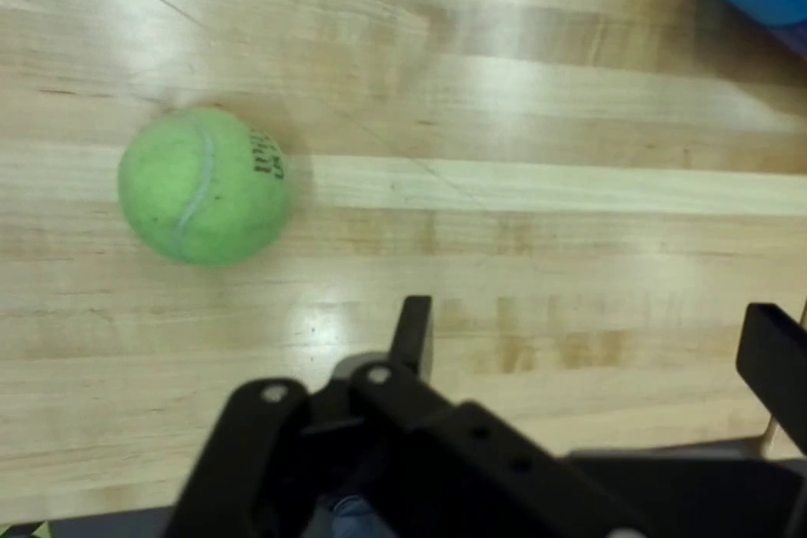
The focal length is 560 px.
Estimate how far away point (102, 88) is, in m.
0.240
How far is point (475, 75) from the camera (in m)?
0.279
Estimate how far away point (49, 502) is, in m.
0.294
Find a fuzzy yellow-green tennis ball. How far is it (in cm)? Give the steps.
Location: (203, 167)
Edge pixels: (193, 109), (215, 265)
Apparent size = sqrt((215 - 193)^2 + (265 - 109)^2) = 158 px
Physical size ≈ 6.0 cm
Depth = focal length * physical size / apparent size = 560 * 6.0 / 158 = 21.3 cm
